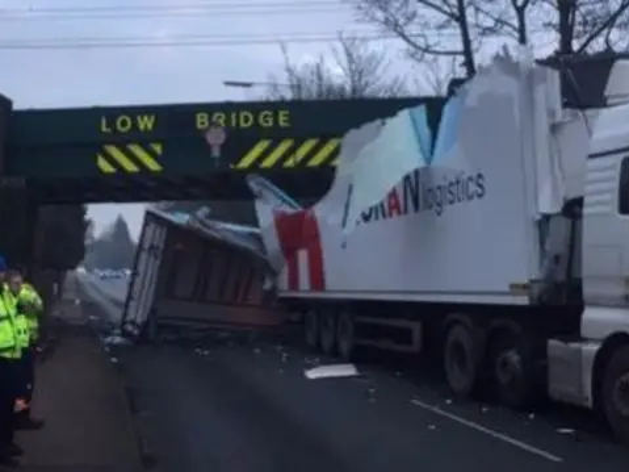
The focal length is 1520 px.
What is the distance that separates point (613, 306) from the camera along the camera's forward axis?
537 inches

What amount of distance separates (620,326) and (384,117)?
13.8 meters

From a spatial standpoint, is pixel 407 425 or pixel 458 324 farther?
pixel 458 324

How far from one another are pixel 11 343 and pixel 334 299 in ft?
44.0

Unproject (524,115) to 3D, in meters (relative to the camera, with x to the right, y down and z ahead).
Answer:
(2.14, -1.23, 15.46)

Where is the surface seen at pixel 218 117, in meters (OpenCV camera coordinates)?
(-1.69, -2.09, 26.79)

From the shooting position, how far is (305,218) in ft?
87.1

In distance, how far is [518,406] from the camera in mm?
16155

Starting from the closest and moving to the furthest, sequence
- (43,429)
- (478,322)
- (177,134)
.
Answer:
1. (43,429)
2. (478,322)
3. (177,134)

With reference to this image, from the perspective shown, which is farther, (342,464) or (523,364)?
(523,364)

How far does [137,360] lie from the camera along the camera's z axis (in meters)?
25.7

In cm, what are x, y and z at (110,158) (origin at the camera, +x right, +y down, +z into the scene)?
(-359, -137, 2679)

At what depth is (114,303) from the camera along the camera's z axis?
65.2 meters

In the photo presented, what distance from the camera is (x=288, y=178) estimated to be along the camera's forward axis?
93.3ft

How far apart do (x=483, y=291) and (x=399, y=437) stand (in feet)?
9.48

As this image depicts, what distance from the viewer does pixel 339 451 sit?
13.2 m

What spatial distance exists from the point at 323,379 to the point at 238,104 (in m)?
7.15

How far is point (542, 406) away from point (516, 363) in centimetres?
66

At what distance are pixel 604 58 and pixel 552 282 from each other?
238cm

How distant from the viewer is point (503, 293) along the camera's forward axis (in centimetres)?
1594

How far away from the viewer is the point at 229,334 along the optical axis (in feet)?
105

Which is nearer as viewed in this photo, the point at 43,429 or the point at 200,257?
the point at 43,429

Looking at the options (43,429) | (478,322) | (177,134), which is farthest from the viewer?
(177,134)
